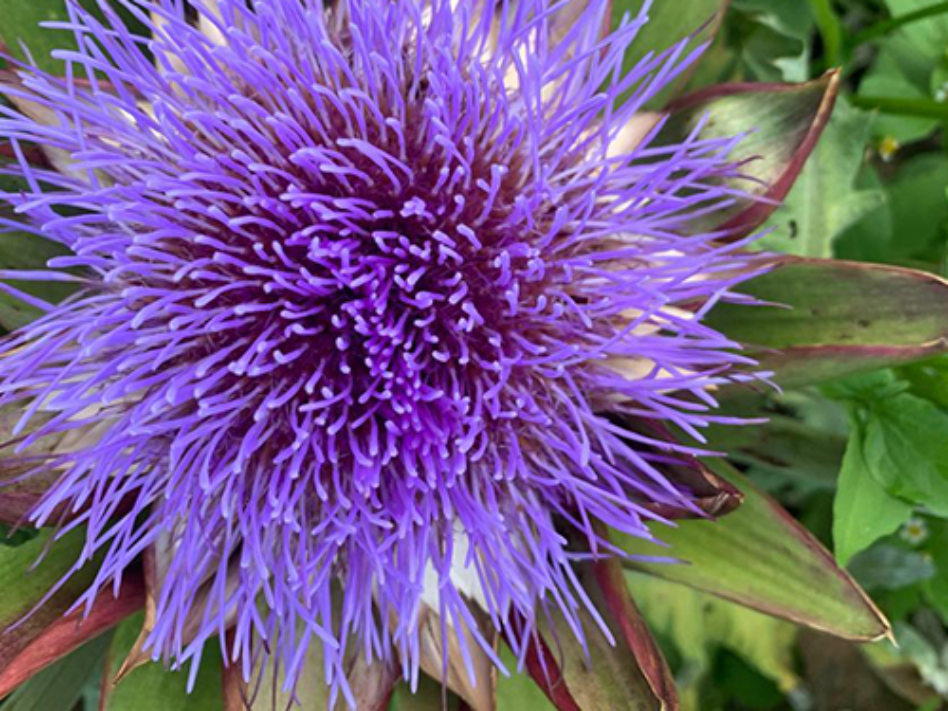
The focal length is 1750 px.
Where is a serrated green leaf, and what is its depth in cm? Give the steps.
Pixel: (861, 505)
Opposite edges: (856, 431), (863, 548)
Size in the image = √((863 - 856)² + (548 - 431)²) = 117 px
True size ≈ 2.2 cm
Distance from the camera = focal length × true size / size in the image = 1750 × 2.2 / 117 = 32.9 cm
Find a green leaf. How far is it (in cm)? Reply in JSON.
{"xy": [852, 317], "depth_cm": 31.3}
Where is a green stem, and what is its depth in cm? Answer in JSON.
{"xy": [939, 109], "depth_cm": 37.2}
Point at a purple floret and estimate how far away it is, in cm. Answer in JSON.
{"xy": [357, 287], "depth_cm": 29.2}
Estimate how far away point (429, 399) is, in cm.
29.0
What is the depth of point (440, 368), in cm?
29.8
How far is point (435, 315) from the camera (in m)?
0.30
